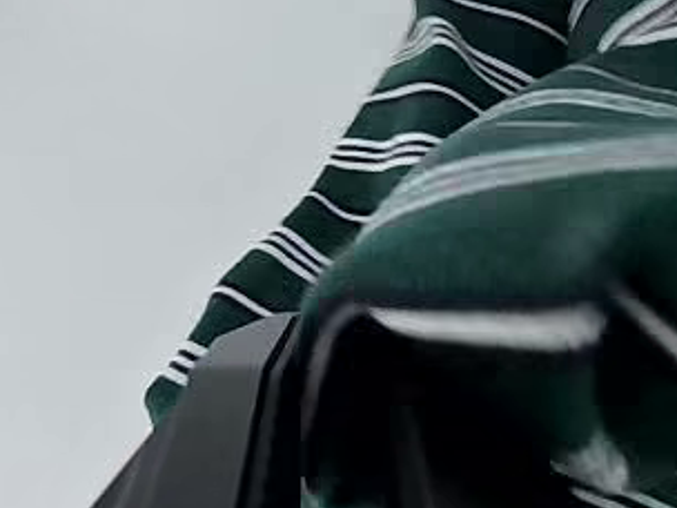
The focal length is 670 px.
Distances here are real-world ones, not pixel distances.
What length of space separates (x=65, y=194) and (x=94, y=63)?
0.062 meters

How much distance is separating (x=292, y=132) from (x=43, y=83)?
0.343 ft

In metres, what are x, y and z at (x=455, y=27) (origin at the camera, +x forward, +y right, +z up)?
(0.208, 0.035, 0.068)

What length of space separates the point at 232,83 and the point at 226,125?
0.019 m

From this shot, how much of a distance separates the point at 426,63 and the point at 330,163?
1.62 inches

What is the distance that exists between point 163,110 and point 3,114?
6.3cm

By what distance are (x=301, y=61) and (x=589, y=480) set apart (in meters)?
0.183

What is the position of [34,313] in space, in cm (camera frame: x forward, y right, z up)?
(18.8, -8.4, -1.7)

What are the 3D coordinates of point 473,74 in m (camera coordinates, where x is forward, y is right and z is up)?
(0.188, 0.037, 0.049)

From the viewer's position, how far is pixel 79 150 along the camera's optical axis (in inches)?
8.86

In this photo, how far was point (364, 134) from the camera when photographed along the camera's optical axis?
0.194 metres

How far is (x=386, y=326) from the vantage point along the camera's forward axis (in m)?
0.072

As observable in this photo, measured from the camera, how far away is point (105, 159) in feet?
0.719

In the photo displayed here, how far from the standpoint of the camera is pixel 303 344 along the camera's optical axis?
7.8 centimetres

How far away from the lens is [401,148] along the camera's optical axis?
180mm

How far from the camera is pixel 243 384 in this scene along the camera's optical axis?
0.071 meters

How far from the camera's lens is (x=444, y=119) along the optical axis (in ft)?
0.582

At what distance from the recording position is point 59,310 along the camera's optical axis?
0.611ft
